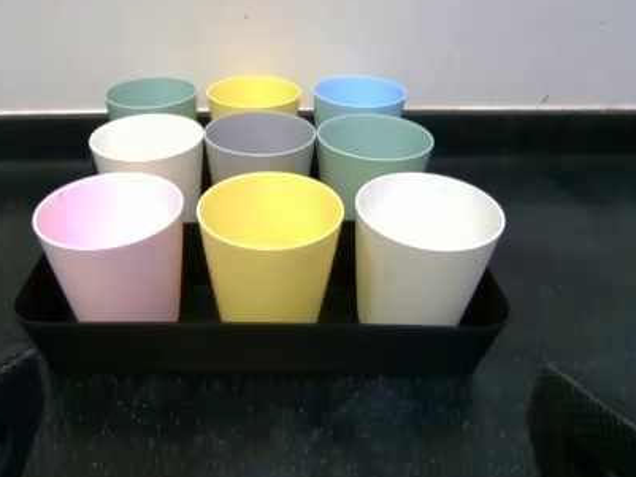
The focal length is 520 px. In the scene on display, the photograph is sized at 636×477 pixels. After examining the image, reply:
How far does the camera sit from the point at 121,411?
0.26 metres

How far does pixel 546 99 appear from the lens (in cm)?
51.2

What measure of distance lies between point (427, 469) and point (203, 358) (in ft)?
0.40

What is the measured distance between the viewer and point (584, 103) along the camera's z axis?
51.9 centimetres

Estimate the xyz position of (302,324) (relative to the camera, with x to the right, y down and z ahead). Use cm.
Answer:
(-0.9, 4.3, 26.0)

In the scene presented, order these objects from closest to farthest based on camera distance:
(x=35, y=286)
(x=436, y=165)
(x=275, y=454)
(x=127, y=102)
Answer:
(x=275, y=454) → (x=35, y=286) → (x=127, y=102) → (x=436, y=165)

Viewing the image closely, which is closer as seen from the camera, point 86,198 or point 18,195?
point 86,198

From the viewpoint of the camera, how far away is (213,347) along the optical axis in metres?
0.27

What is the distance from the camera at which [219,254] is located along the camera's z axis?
250 mm

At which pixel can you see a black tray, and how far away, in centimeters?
(264, 347), 27.1 centimeters

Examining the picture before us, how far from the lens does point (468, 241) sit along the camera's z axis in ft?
0.95

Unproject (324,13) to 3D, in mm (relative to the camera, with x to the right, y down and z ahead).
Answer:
(4, -193, 439)

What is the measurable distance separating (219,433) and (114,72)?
0.34 meters

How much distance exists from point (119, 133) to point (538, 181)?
37.5 centimetres

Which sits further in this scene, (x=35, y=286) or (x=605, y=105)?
(x=605, y=105)

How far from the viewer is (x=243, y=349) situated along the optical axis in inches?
10.65

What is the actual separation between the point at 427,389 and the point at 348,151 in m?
0.17

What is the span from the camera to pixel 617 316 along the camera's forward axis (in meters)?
0.35
